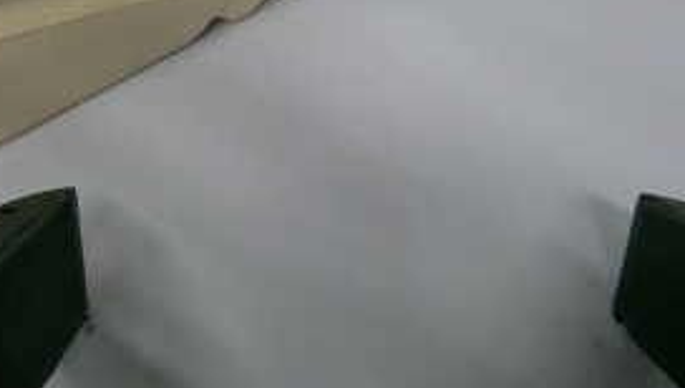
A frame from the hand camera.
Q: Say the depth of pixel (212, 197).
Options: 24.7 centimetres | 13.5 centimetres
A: 13.5 centimetres
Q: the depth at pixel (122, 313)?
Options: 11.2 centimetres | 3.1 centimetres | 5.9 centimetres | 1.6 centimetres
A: 11.2 centimetres
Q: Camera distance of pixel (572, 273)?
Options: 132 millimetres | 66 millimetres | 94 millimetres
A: 132 millimetres
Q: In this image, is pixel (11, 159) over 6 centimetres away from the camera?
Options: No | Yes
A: Yes
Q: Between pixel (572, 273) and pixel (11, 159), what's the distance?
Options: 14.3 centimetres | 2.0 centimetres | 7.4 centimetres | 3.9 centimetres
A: 14.3 centimetres
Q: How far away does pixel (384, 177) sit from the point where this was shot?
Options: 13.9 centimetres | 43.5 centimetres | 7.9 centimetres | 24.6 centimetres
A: 13.9 centimetres
